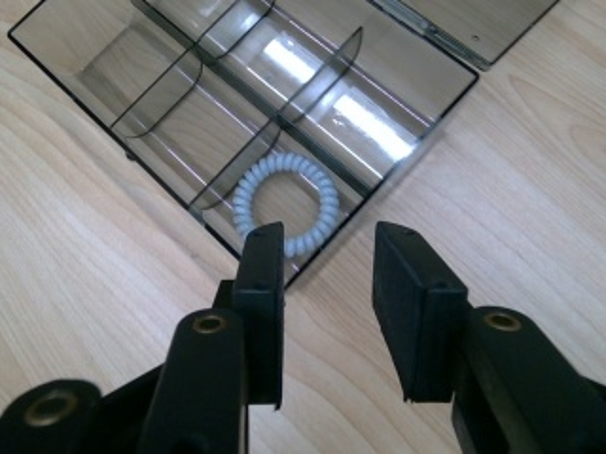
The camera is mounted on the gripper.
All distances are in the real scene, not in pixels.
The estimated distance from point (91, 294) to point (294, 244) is 109 millimetres.
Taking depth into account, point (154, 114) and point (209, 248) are 79 millimetres apart.
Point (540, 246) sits 199 millimetres from the camera.
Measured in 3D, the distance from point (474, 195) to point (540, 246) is 39 millimetres.
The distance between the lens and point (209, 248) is 211 millimetres.
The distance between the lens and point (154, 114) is 218 millimetres.
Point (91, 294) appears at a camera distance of 211 millimetres.
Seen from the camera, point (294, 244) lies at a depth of 205 millimetres.
